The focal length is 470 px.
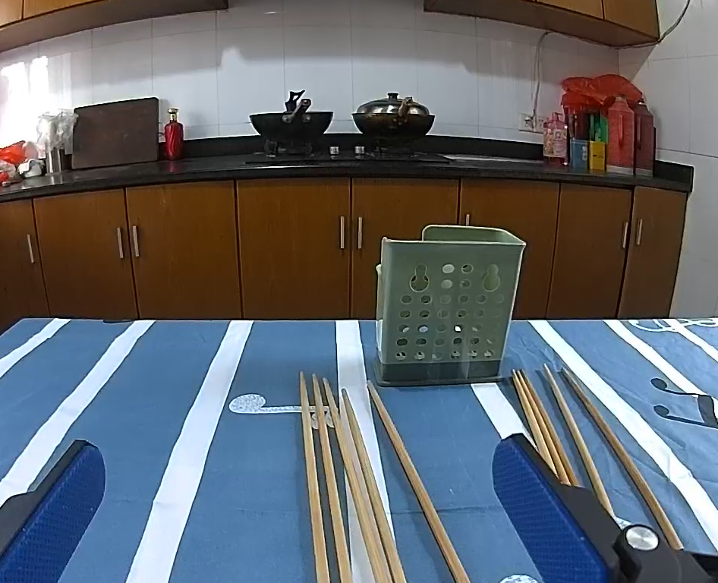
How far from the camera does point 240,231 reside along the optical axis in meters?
1.495

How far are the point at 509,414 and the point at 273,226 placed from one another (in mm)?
1225

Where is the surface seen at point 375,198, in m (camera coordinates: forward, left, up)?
(1.528, -0.057, 0.306)

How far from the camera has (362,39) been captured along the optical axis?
1864 mm

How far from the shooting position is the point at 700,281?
1.674m

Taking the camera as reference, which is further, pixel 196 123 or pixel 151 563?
pixel 196 123

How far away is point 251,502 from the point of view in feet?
0.930

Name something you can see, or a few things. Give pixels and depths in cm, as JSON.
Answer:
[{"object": "green holder", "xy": [445, 308], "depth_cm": 42.3}]

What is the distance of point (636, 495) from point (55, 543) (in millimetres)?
363

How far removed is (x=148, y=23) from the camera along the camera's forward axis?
169.0 centimetres

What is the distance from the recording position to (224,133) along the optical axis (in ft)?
6.242

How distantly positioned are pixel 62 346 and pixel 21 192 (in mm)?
1252

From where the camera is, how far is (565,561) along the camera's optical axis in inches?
2.93

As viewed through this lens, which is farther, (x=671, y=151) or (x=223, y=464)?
(x=671, y=151)

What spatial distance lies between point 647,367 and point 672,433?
14.4cm

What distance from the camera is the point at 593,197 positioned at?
1.639 meters

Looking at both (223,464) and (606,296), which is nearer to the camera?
(223,464)

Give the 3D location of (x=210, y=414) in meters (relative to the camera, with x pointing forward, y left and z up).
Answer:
(0.380, 0.126, -0.106)
